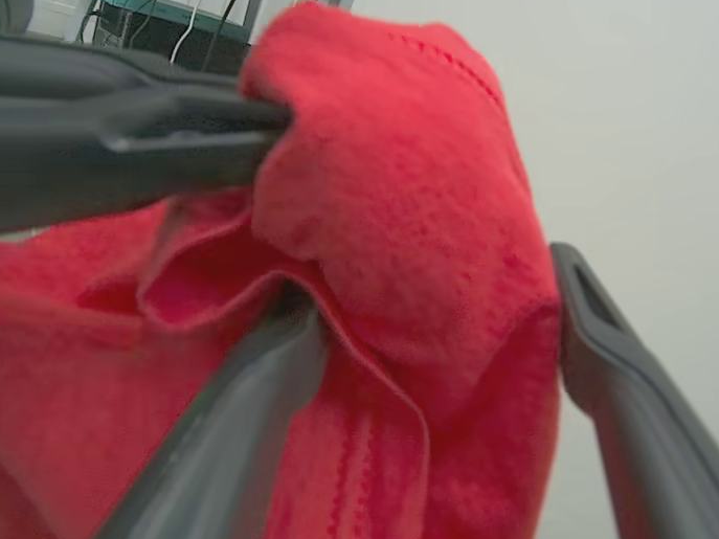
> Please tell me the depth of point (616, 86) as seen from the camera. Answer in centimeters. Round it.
54cm.
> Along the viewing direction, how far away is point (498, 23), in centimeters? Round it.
61cm.
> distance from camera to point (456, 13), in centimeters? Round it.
65cm.
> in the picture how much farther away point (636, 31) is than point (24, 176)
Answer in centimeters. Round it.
45cm.
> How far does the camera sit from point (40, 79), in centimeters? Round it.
7cm.
